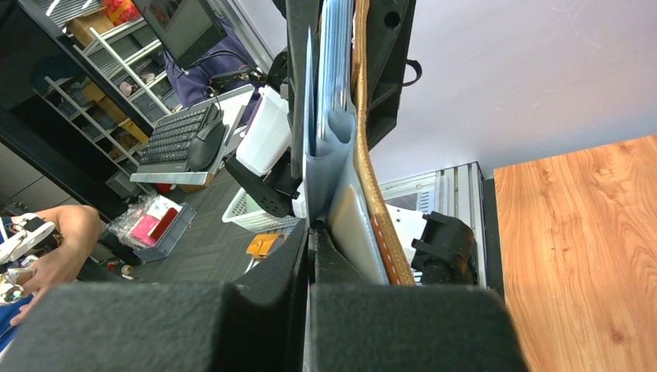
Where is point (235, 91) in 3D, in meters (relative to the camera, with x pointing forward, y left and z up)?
(0.608, 0.164, 0.169)

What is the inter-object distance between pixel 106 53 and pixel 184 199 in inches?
73.93

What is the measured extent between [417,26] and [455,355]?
0.63 m

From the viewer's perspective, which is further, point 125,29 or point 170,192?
point 170,192

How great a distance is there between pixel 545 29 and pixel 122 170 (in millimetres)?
4788

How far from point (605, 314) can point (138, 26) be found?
4895mm

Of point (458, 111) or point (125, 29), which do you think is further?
point (125, 29)

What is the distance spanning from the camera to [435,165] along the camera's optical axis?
2.480ft

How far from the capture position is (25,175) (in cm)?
336.3

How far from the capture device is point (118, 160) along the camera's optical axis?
4.26 meters

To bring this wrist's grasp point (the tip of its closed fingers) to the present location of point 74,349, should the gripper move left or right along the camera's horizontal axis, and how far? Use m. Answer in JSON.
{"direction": "left", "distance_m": 0.017}

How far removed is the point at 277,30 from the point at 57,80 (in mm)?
4492

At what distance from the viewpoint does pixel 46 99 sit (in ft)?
12.58

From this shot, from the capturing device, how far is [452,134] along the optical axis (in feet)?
2.27

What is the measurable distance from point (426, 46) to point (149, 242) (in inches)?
131.01

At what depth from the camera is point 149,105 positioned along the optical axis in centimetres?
407.1

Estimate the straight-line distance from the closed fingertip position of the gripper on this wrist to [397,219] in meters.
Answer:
0.33

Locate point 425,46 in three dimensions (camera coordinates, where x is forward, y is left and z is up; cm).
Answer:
(58.6, -17.7, 24.4)

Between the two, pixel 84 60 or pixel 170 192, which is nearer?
pixel 84 60

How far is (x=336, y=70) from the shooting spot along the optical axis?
11.6cm

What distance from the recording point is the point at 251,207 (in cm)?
98.4

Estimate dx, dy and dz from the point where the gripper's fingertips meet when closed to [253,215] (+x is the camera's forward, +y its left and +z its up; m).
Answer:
(0.746, 0.186, -0.063)

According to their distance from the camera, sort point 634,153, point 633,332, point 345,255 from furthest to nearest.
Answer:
point 634,153, point 633,332, point 345,255

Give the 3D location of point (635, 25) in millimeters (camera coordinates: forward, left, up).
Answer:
(487, -456, 233)

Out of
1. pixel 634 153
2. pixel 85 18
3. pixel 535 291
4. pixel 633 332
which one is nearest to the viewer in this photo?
pixel 633 332

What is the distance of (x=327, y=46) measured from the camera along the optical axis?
117 millimetres

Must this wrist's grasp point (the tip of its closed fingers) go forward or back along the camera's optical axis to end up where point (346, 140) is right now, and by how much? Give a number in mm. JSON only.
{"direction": "back", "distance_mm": 29}
